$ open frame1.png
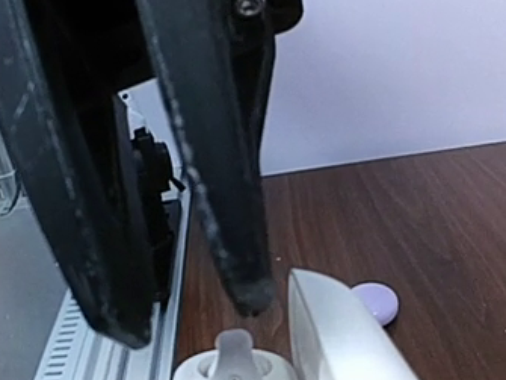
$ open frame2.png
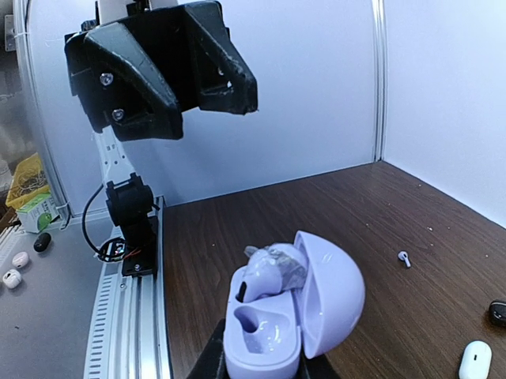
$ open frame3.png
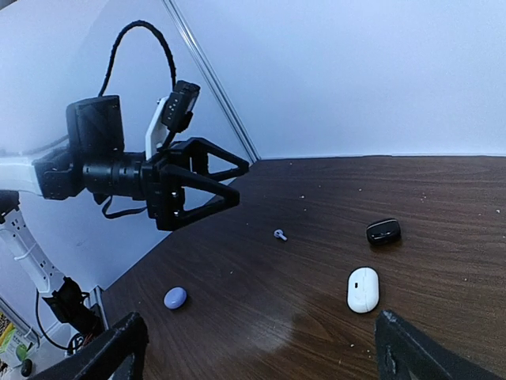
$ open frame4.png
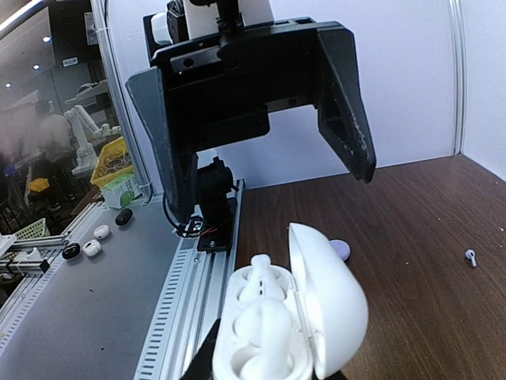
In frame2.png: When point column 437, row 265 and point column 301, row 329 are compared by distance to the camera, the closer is point column 301, row 329.
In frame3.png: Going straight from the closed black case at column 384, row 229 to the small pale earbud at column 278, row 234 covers 209 millimeters.
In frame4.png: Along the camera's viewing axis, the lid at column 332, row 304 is 63 millimeters out.
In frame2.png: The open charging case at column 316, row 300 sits 67 millimeters from the camera.
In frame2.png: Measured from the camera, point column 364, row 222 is 531 millimeters away.
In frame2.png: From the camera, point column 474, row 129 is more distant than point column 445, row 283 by 143 millimeters.
